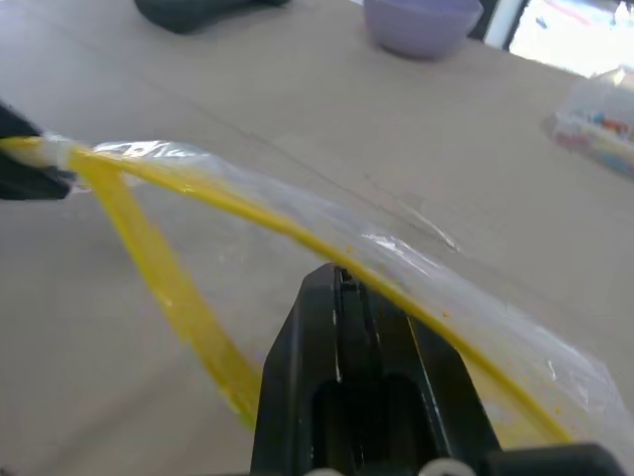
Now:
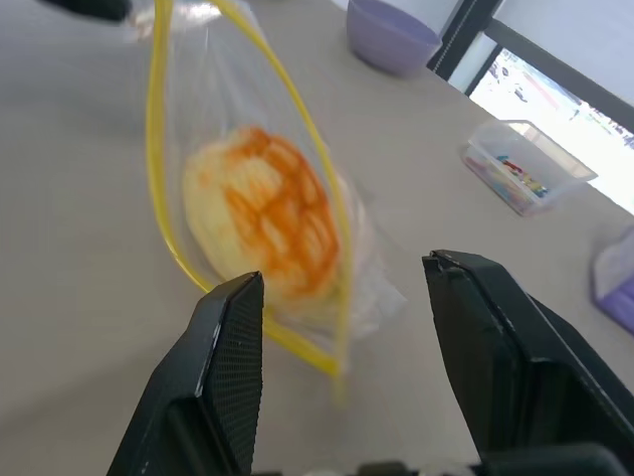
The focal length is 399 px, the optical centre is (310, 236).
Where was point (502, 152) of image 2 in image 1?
[596, 112]
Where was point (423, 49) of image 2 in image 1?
[463, 21]
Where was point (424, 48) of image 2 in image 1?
[464, 19]
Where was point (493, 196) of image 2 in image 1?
[604, 172]
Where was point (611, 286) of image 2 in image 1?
out of view
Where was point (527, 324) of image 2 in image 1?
on the gripper
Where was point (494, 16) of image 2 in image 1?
out of view
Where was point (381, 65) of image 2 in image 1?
[416, 53]
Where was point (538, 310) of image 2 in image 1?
on the gripper
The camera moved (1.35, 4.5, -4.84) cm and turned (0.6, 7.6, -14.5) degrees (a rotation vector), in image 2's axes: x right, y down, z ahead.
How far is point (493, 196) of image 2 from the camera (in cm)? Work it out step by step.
Same point in image 1: (604, 172)
Lens distortion: small
With the camera's turn undone = (604, 172) rotated by (-0.6, -7.6, 14.5) degrees = (535, 244)
Disparity in y = 244 − 196 = 48 px
Pixels from centre = 244 − 236 = 8 px
Depth = (focal length × move down − pixels from centre × move ahead) ÷ disparity = (399 × 4.5 − 8 × (-4.84)) ÷ 48 = (1795.5 − (-38.72)) ÷ 48 = 1834.22 ÷ 48 = 38.2 cm
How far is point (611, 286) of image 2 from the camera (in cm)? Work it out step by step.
Same point in image 1: out of view, so can't triangulate
Depth ≈ 30.5 cm
